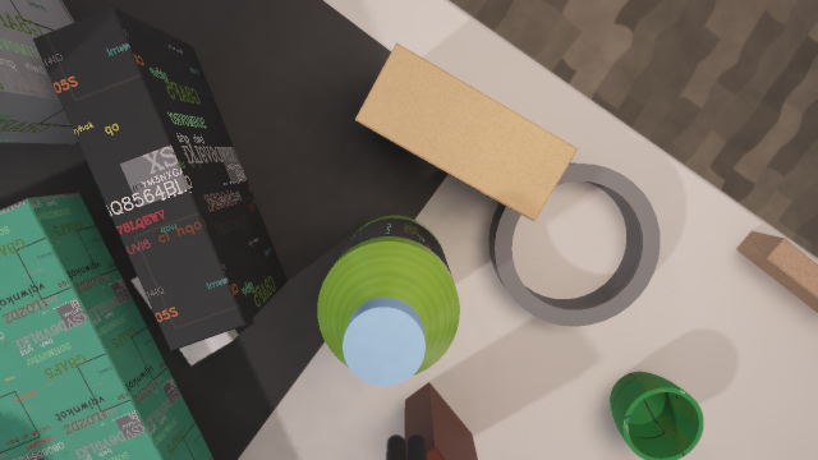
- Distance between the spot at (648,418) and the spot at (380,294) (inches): 9 inches
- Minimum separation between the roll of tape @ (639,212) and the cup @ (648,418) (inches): 2 inches
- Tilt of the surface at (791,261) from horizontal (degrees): 0°
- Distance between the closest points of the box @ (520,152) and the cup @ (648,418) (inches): 5 inches
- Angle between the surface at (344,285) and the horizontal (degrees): 57°
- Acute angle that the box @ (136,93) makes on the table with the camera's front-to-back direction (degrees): 20°
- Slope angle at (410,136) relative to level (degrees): 0°
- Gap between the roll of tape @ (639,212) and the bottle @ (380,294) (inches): 1 inch
